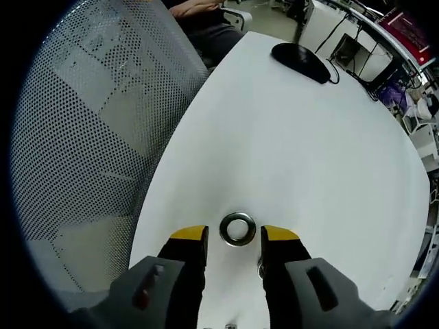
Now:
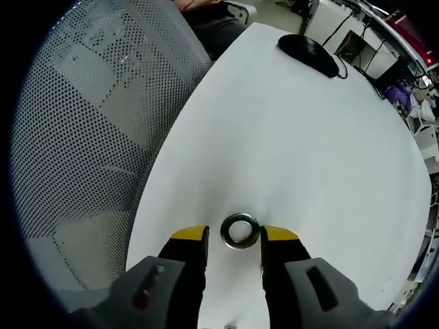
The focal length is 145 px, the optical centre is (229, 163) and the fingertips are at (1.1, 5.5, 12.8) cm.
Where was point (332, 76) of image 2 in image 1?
[323, 82]
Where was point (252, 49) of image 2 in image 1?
[248, 58]
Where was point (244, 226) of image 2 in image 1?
[242, 225]
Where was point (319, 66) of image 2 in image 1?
[311, 73]
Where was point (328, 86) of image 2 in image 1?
[320, 91]
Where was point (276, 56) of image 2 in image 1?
[270, 65]
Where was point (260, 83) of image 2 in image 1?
[255, 92]
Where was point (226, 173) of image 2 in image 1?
[224, 177]
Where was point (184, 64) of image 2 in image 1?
[181, 72]
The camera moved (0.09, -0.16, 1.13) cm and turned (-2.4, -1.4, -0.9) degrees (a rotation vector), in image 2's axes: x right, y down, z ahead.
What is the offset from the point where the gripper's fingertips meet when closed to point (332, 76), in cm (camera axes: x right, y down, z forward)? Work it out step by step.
Same point in image 1: (323, 82)
Lens distortion: too large to triangulate
Depth ≈ 15.8 cm
Right of the camera ≈ 16.6 cm
Down from the camera ≈ -14.1 cm
From the fingertips = (right, down, depth) − fingertips = (16.6, -14.1, 15.8) − (1.1, 5.5, 12.8) = (15.5, -19.6, 3.0) cm
Is that point where the fingertips would close? no
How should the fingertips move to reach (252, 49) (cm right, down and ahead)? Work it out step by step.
Same point in image 1: (248, 58)
Lens distortion: too large to triangulate
Depth ≈ 17.4 cm
Right of the camera ≈ 3.6 cm
Down from the camera ≈ -18.0 cm
From the fingertips = (right, down, depth) − fingertips = (3.6, -18.0, 17.4) − (1.1, 5.5, 12.8) = (2.5, -23.5, 4.6) cm
Is that point where the fingertips would close? no
